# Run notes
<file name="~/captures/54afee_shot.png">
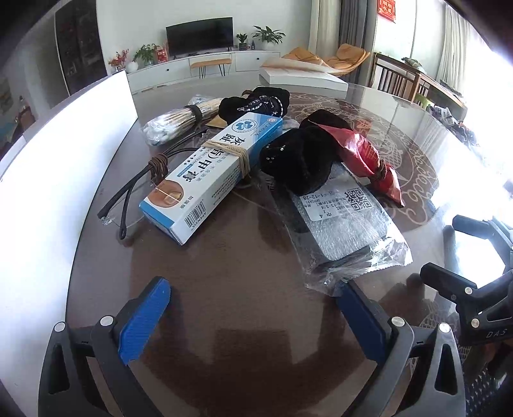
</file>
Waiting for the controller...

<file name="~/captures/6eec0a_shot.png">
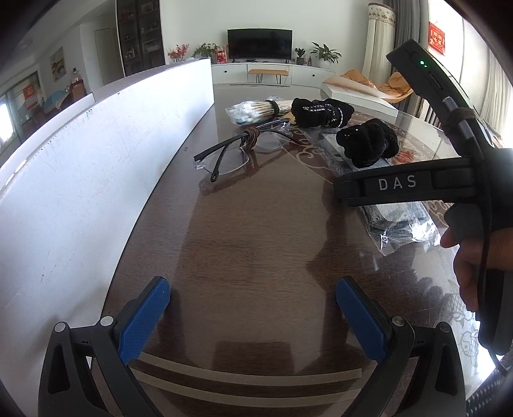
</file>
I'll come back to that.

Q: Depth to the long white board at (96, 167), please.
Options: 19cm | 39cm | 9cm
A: 9cm
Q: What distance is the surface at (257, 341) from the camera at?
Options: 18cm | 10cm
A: 10cm
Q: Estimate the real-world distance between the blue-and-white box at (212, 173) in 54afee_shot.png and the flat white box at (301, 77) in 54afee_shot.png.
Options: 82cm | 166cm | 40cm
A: 40cm
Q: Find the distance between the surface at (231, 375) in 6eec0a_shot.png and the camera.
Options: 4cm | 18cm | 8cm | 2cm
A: 8cm
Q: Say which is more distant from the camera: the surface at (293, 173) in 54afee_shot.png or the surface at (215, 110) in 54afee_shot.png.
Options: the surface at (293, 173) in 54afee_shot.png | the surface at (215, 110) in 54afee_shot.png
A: the surface at (215, 110) in 54afee_shot.png
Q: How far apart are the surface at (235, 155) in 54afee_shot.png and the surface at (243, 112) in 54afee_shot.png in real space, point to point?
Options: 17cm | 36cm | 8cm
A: 8cm
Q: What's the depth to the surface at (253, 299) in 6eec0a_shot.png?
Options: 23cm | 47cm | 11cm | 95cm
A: 11cm
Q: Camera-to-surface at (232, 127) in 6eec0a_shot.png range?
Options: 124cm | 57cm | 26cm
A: 26cm
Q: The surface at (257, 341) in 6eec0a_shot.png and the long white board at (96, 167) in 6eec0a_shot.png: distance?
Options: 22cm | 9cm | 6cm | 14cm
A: 14cm
